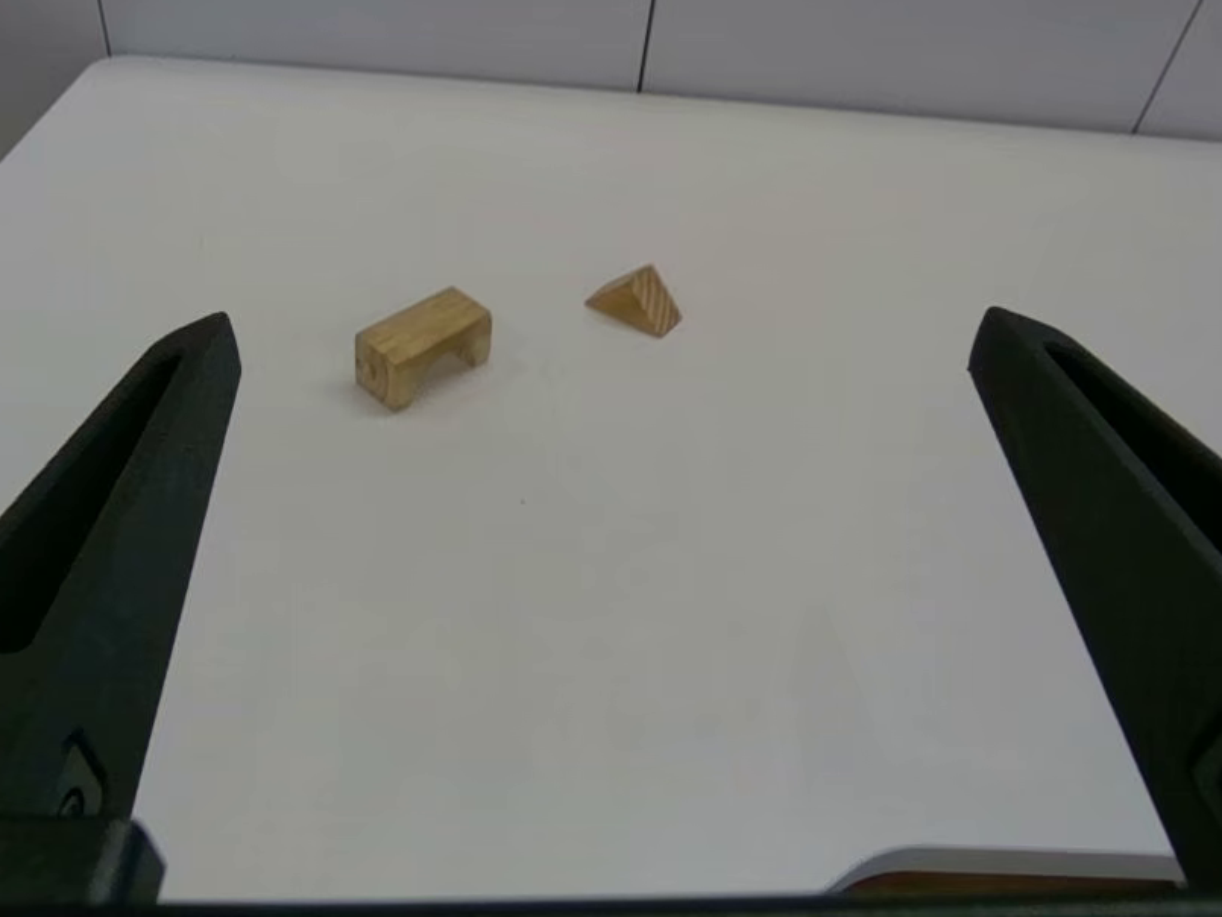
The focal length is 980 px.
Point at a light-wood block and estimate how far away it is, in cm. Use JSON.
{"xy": [442, 327], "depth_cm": 44.8}
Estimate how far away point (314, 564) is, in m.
0.377
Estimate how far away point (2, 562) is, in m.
0.084
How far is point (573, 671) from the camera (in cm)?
35.1
